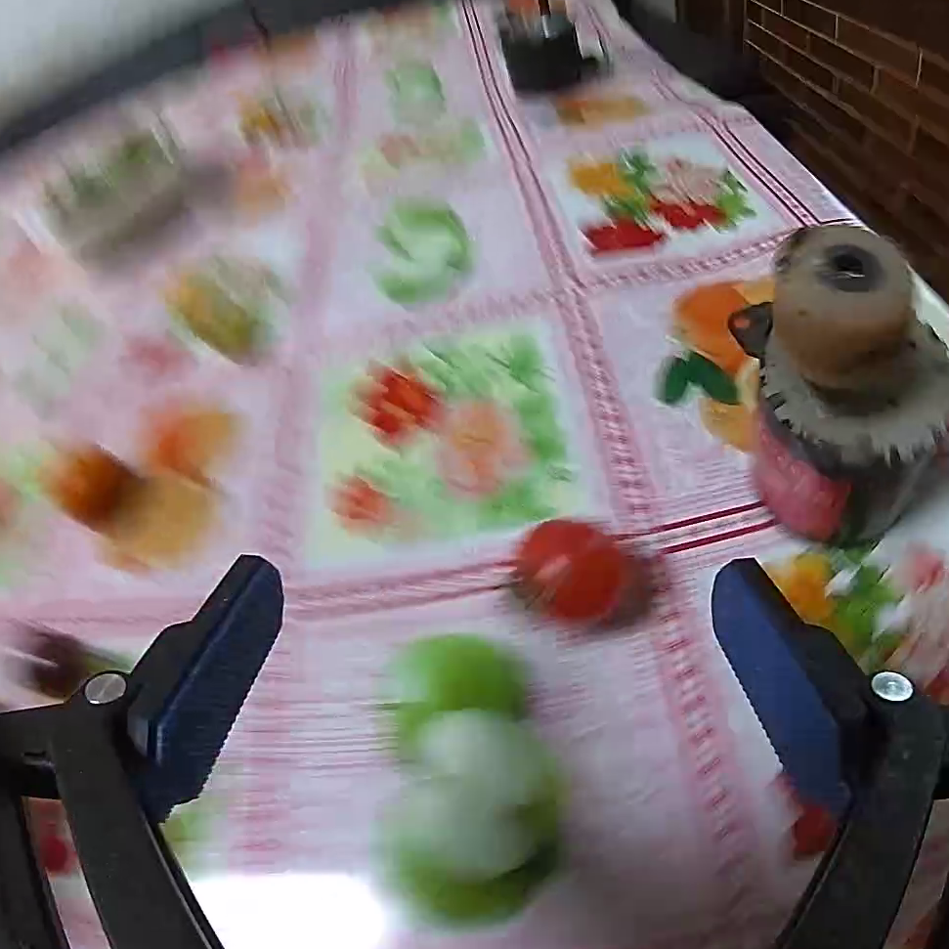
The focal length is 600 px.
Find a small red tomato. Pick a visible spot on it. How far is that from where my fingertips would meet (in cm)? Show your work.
Where the fingertips would meet: at (499, 564), depth ≈ 12.9 cm
Small red tomato: at (572, 572), depth ≈ 15.1 cm
Forward = object depth - fingertip depth = 15.1 - 12.9 = 2.2 cm
Right of the fingertips ≈ 1.9 cm
Down from the fingertips ≈ 0.9 cm
Total distance = √(forward² + right² + down²) = √(2.2² + 1.9² + 0.9²) = 3.0 cm
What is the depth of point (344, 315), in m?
0.270
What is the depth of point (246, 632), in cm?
9.0
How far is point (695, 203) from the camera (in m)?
0.278
